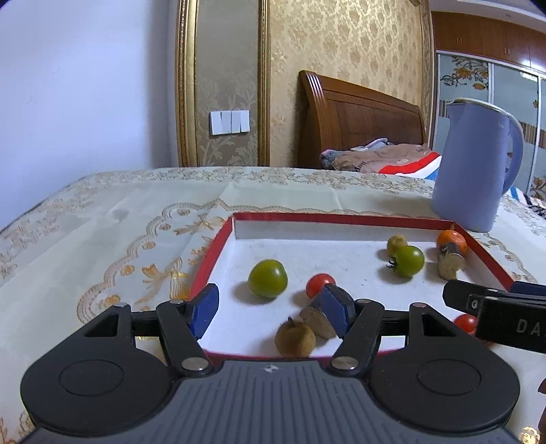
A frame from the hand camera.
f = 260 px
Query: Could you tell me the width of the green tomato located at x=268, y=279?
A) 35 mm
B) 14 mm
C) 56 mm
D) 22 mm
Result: A)
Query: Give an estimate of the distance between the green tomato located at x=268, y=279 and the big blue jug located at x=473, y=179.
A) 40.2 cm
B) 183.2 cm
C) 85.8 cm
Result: A)
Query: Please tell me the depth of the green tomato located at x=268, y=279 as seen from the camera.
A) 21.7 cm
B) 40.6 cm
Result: A)
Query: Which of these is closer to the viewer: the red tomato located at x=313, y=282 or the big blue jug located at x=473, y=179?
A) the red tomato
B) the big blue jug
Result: A)
